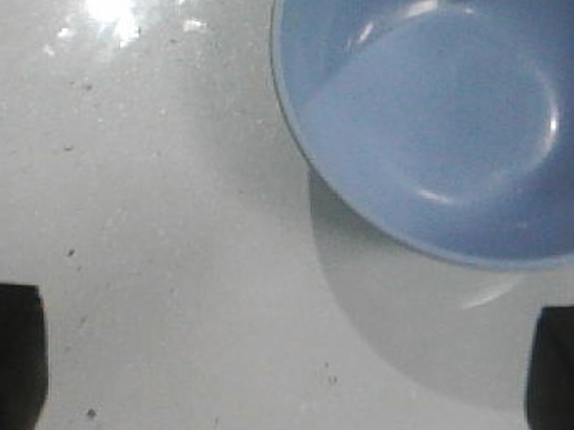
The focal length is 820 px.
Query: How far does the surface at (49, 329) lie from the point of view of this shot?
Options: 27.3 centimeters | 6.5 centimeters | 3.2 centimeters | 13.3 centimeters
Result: 27.3 centimeters
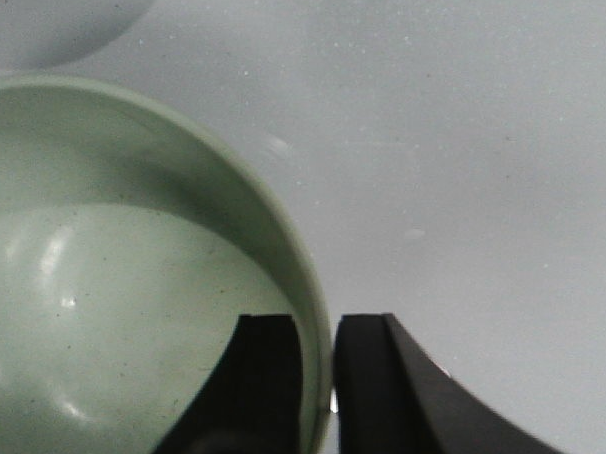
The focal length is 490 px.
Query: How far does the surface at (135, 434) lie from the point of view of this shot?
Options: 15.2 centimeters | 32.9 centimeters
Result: 15.2 centimeters
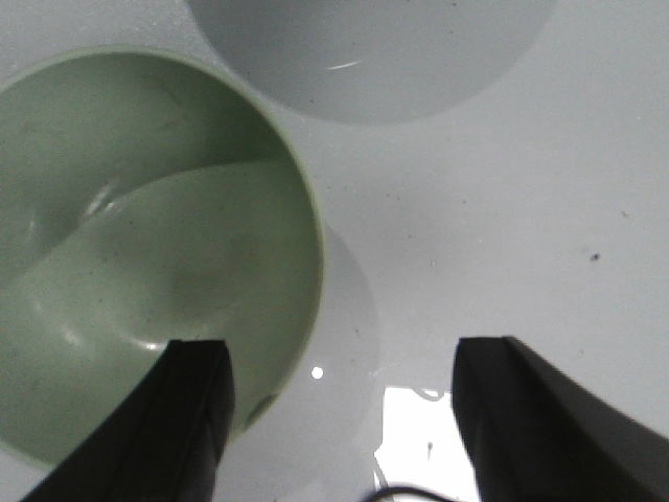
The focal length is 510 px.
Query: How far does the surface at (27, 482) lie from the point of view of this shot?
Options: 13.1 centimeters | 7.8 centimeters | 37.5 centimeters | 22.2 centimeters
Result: 22.2 centimeters
